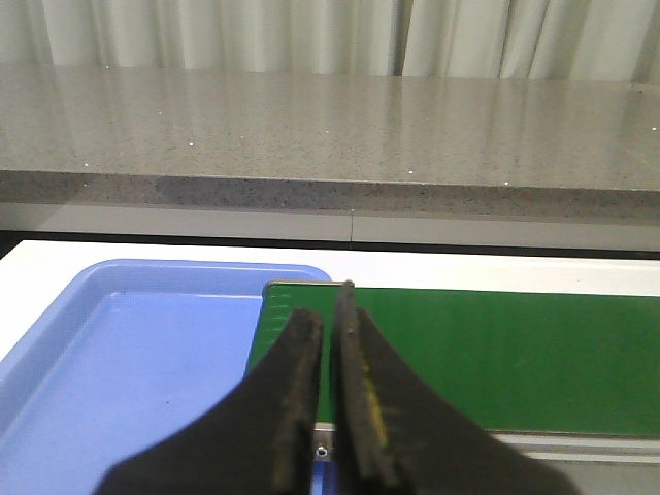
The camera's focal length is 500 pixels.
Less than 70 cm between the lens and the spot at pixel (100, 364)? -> yep
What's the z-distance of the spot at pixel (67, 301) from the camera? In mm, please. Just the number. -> 478
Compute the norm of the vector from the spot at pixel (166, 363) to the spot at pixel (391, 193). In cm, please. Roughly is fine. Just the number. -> 31
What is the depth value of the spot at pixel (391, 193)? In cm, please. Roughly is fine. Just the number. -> 60
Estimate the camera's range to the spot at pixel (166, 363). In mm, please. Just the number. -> 447
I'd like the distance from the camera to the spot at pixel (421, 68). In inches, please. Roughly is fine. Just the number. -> 45
